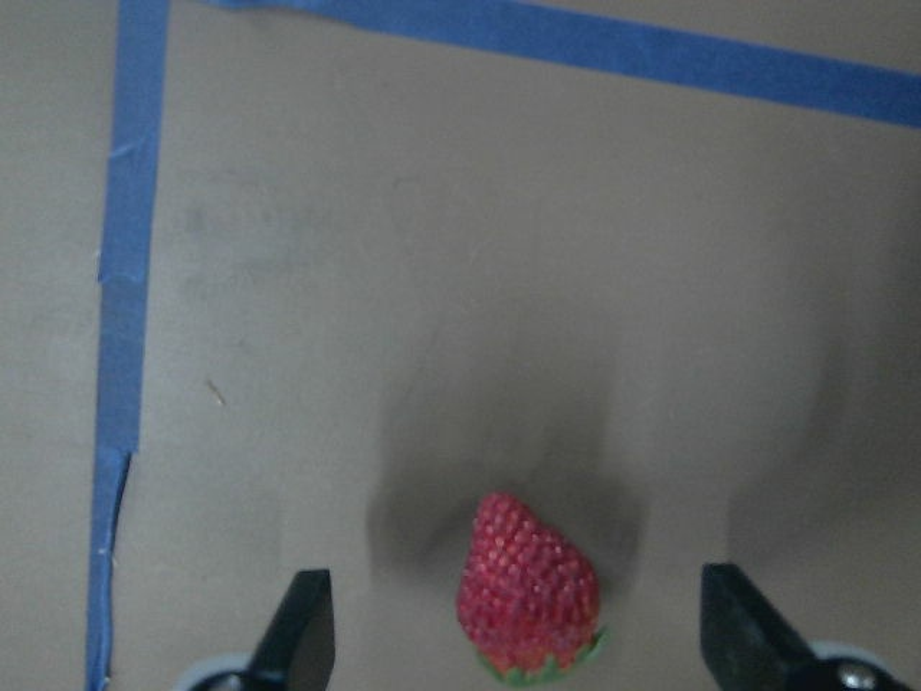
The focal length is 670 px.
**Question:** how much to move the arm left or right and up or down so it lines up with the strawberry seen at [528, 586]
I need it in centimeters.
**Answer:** Shift 0.2 cm to the right and 1.1 cm up.

